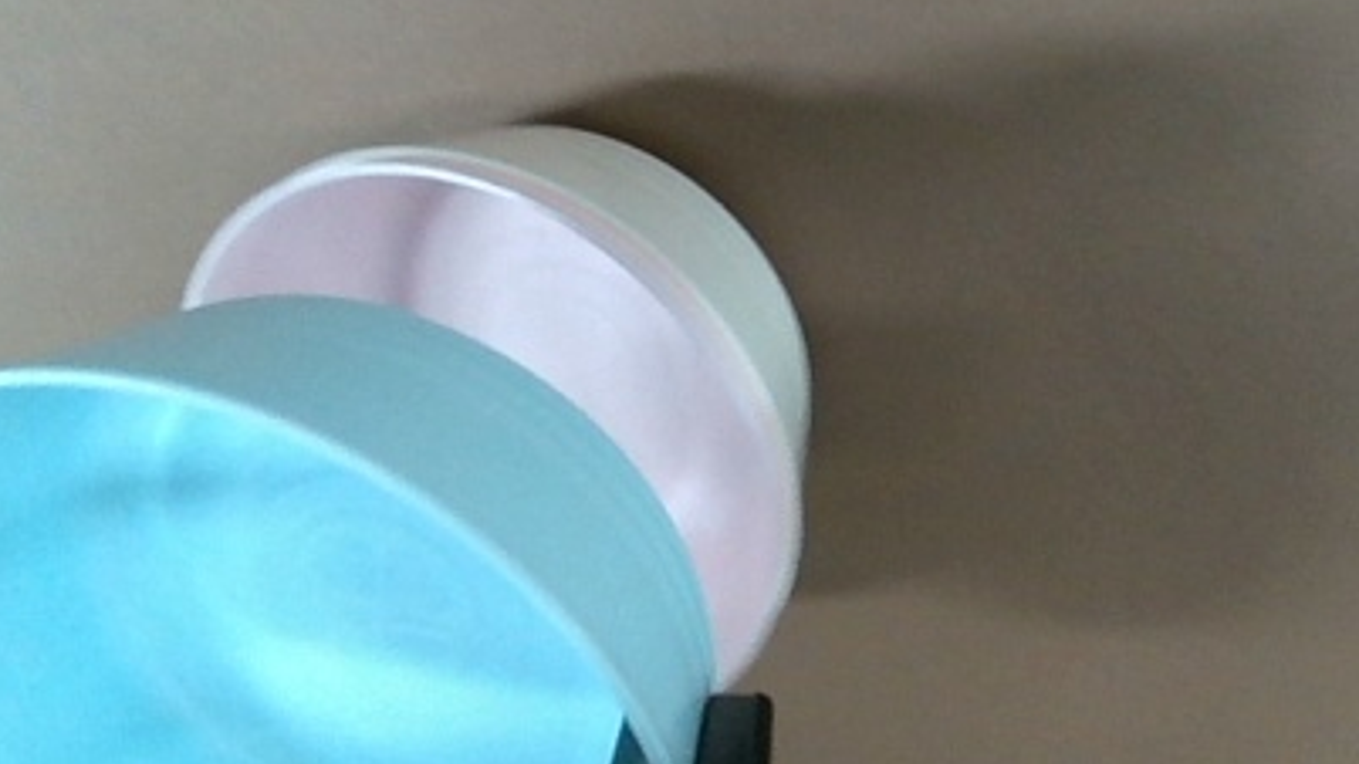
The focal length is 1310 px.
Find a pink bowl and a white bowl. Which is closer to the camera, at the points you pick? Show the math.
Pink bowl: pixel (559, 322), depth ~ 26.1 cm
White bowl: pixel (728, 289), depth ~ 22.4 cm
Compare the depths: 22.4 < 26.1
Answer: white bowl
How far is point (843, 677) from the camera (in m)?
0.295
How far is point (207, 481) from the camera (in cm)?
18.2
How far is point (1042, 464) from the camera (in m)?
0.255
